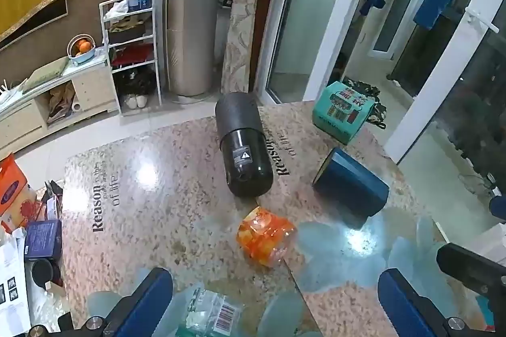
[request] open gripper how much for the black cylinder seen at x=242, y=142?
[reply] 70 millimeters
